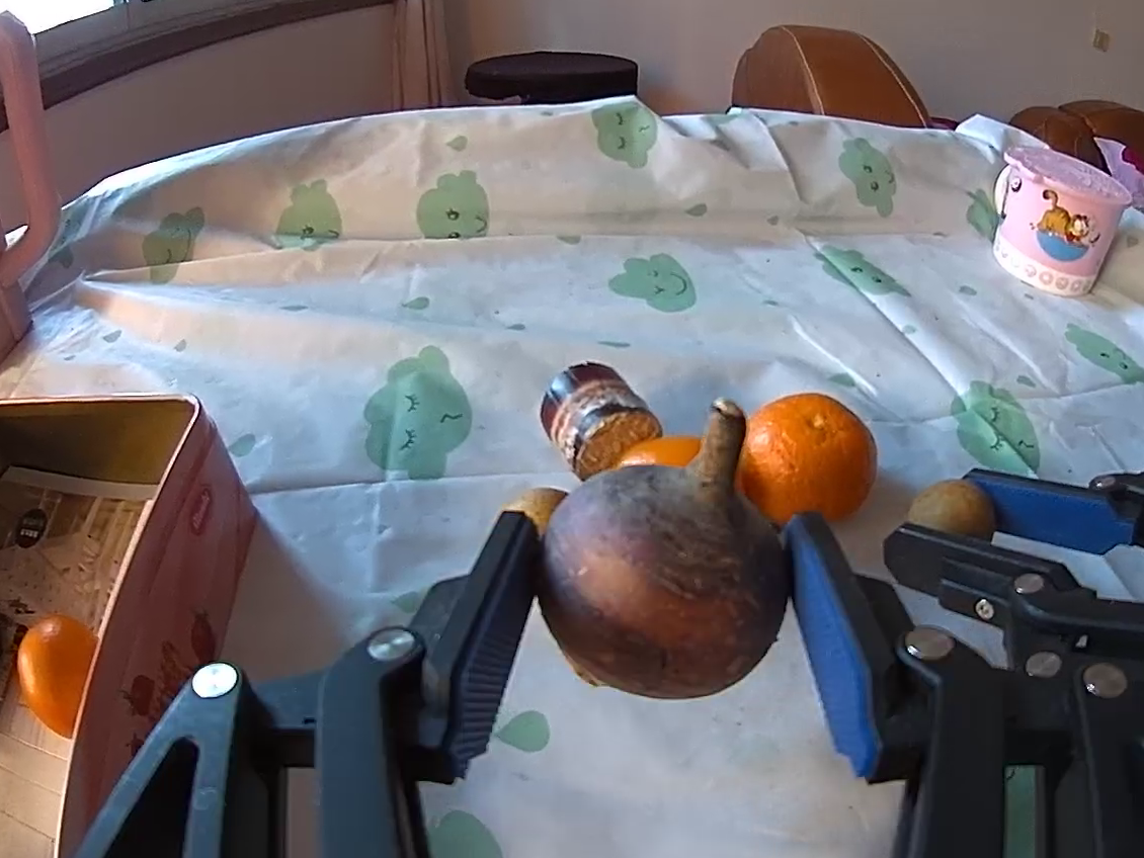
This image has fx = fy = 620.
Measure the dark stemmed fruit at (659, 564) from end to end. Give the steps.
Physical span ≈ 4.5 cm
Edges: (539, 601), (776, 530)
Apparent span = √((776 − 539)² + (601 − 530)²) = 247 px
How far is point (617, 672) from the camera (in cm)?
9.8
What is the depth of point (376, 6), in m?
1.73
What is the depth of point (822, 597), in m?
0.09
